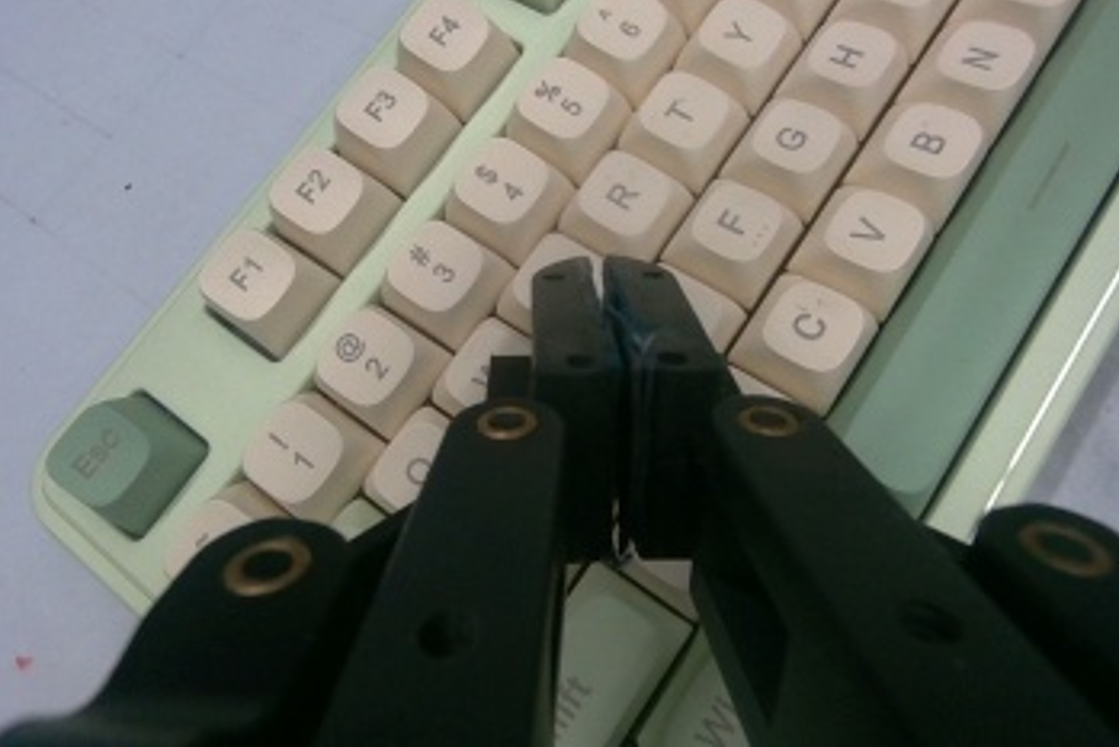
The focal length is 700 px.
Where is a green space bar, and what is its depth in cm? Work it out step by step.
Pixel: (944, 347)
Edge pixels: (973, 186), (1074, 248)
Apparent span = sqrt((1074 - 973)^2 + (248 - 186)^2) = 119 px
Real span: about 1.8 cm
Depth = focal length * real span / apparent span = 700 * 1.8 / 119 = 10.6 cm
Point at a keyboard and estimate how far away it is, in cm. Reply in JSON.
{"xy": [899, 155], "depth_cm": 11.3}
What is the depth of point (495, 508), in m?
0.06
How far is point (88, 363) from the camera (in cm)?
16.7
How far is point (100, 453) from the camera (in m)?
0.11
